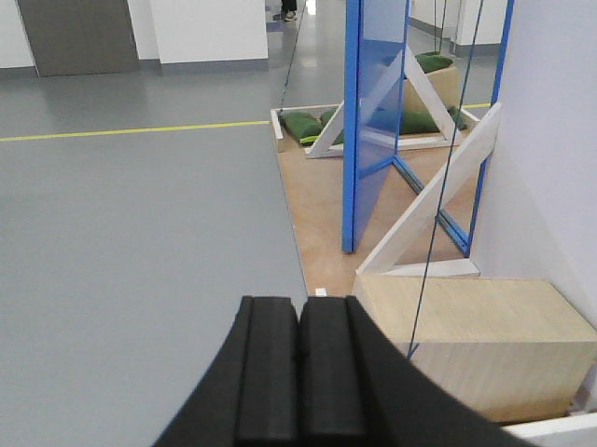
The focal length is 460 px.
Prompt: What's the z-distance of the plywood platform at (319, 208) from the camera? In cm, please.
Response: About 200.9 cm.

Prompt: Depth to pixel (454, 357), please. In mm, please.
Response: About 941 mm.

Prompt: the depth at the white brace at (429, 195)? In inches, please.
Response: About 55.8 in.

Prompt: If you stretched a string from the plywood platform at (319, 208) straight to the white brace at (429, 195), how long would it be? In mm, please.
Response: About 669 mm.

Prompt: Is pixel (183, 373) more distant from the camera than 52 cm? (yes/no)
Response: Yes.

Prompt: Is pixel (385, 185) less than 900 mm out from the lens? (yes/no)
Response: No.

